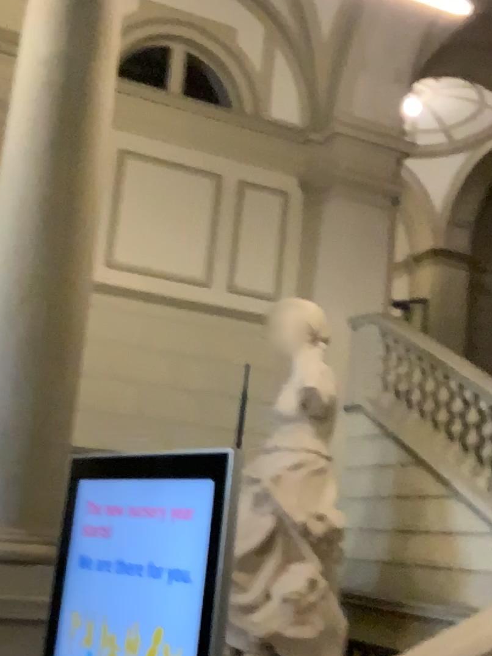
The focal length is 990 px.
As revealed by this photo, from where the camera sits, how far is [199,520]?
2206 millimetres

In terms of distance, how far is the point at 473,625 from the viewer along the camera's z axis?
2.57 metres

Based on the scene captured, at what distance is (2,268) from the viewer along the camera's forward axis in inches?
190

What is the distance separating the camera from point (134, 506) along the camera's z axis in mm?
2422

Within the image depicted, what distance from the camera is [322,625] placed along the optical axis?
2.64m

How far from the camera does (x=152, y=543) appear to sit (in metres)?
2.34

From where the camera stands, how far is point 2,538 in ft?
15.0

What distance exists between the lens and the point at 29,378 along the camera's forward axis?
16.0 feet

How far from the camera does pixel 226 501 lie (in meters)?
2.17
